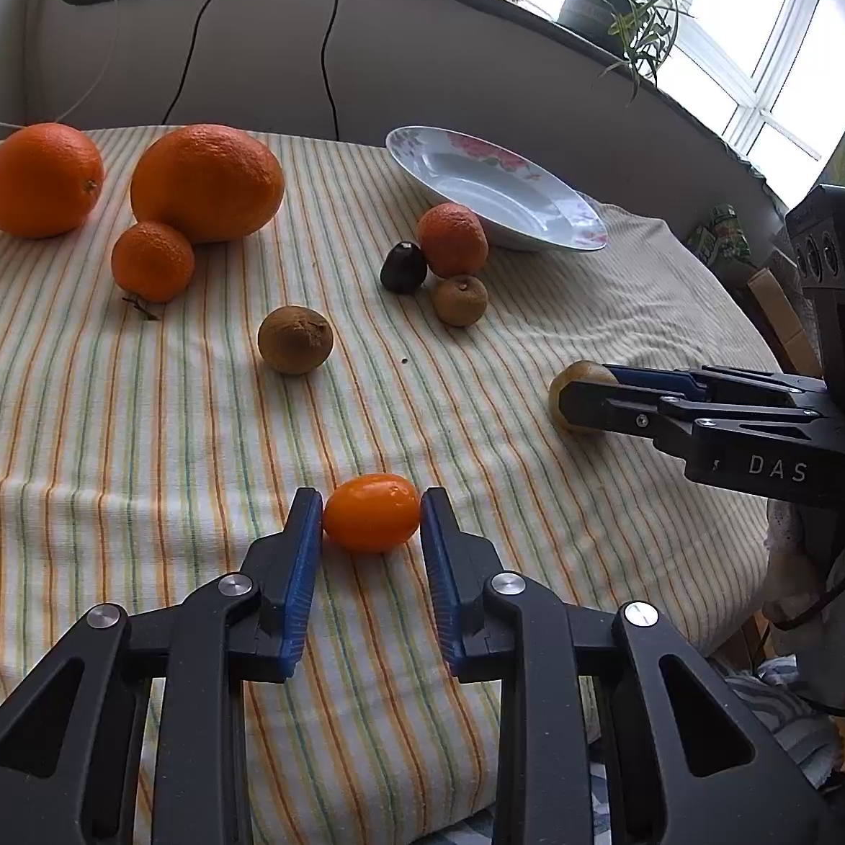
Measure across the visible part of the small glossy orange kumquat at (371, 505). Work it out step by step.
Real size: about 2.3 cm
Endpoints: (371, 473), (371, 554)
Apparent size = 554 - 473 = 81 px
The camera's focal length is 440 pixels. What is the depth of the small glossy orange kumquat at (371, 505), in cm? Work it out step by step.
Distance from the camera = focal length * real size / apparent size = 440 * 2.3 / 81 = 12.5 cm
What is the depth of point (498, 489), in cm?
15.3
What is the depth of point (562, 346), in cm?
22.1
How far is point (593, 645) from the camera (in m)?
0.062
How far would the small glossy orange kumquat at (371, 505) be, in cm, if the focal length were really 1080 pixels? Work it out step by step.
Distance from the camera = focal length * real size / apparent size = 1080 * 2.3 / 81 = 30.7 cm
